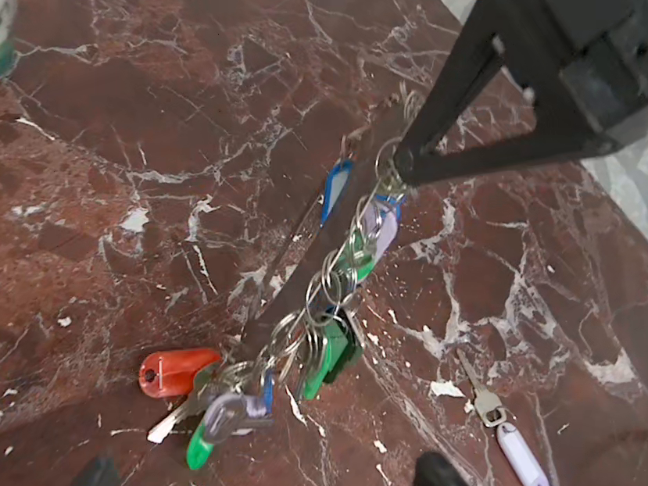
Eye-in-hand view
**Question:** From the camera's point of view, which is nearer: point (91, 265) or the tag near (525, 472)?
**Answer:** point (91, 265)

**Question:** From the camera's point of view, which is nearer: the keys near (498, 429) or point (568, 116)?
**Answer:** point (568, 116)

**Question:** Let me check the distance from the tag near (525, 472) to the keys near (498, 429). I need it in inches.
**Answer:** 1 in

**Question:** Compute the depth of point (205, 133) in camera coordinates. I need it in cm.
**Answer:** 41 cm

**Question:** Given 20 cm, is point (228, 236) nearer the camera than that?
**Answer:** no

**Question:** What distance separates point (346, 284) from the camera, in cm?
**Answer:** 24 cm

